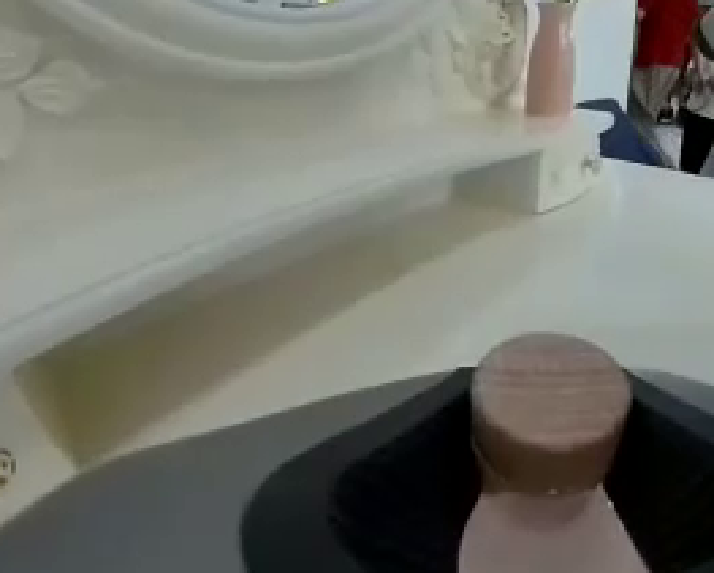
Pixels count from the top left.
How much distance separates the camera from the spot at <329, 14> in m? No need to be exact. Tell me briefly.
Close to 0.27 meters.
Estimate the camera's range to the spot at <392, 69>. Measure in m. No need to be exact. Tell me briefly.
About 0.33 meters.
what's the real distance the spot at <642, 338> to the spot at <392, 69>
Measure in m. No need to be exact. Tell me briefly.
~0.30 meters
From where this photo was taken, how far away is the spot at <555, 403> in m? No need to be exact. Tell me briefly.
Approximately 0.08 meters.
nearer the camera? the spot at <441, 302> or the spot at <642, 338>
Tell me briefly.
The spot at <642, 338> is in front.
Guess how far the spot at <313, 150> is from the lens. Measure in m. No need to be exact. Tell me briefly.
Estimated at 0.29 meters.
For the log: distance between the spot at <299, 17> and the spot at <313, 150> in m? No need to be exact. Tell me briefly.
About 0.09 meters.
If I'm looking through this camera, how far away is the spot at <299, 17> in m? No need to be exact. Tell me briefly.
Maybe 0.26 meters.
